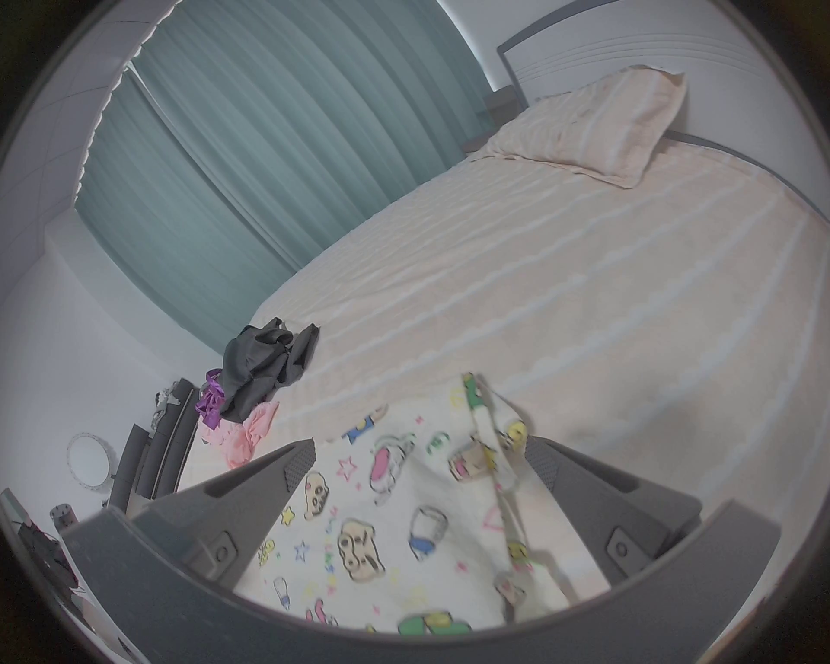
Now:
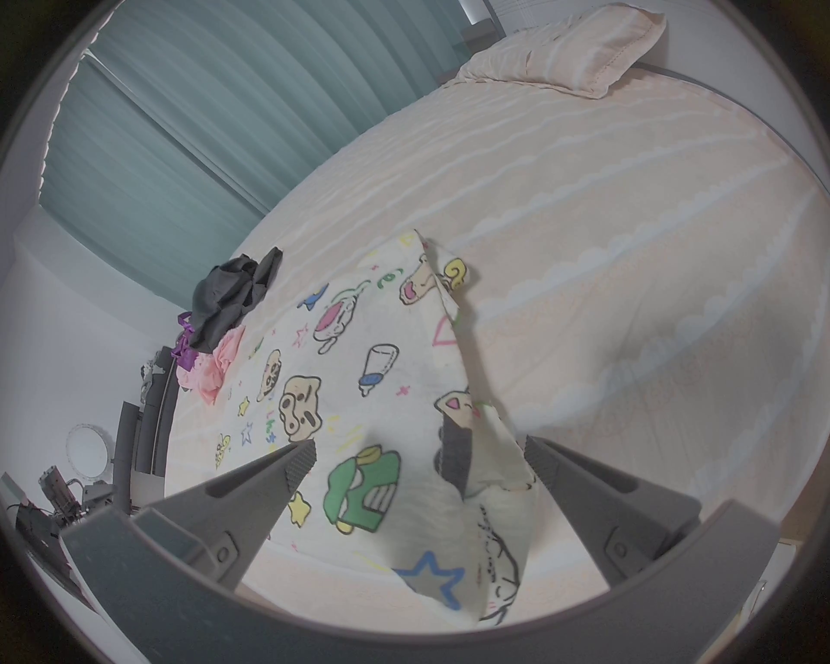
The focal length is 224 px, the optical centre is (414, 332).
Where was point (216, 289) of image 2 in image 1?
[249, 357]
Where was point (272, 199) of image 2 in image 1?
[303, 255]
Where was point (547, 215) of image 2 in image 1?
[602, 360]
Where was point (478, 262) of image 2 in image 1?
[536, 410]
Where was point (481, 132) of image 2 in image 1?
[525, 232]
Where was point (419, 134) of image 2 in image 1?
[457, 220]
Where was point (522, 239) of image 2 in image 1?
[579, 388]
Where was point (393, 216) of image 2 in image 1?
[442, 329]
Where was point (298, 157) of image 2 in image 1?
[332, 217]
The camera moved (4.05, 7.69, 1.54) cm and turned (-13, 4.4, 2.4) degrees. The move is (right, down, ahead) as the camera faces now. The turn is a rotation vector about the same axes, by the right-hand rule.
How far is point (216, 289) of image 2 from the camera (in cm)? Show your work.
In image 1: (249, 357)
Lens distortion: too large to triangulate
Depth by eye ≈ 41.8 cm
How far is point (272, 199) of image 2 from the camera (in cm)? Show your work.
In image 1: (303, 255)
Lens distortion: too large to triangulate
Depth by eye ≈ 123.9 cm
